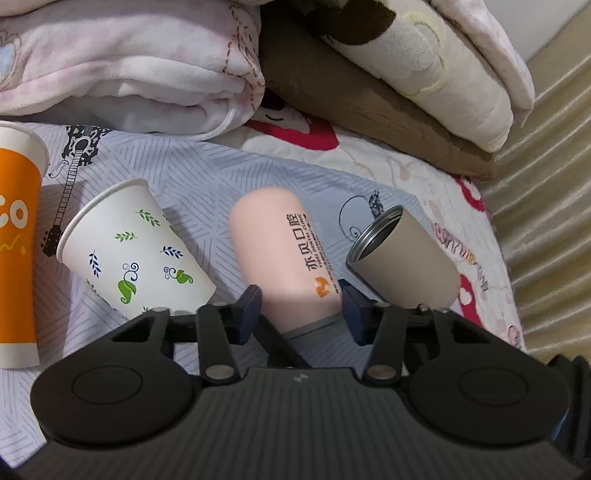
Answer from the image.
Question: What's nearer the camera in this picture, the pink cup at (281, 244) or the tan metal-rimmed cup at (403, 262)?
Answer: Between the pink cup at (281, 244) and the tan metal-rimmed cup at (403, 262), the one that comes first in depth is the pink cup.

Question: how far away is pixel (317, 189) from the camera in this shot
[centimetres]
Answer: Relative to the camera, pixel (317, 189) sits at a depth of 29.3 centimetres.

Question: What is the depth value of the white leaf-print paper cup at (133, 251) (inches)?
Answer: Relative to the camera, the white leaf-print paper cup at (133, 251) sits at a depth of 4.5 inches.

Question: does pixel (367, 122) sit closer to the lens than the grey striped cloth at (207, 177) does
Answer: no

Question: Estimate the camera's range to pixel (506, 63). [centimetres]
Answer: Seen from the camera, pixel (506, 63) lies at a depth of 32.2 centimetres.

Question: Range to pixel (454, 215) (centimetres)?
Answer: Measured from the camera, pixel (454, 215) is 50.1 centimetres away.

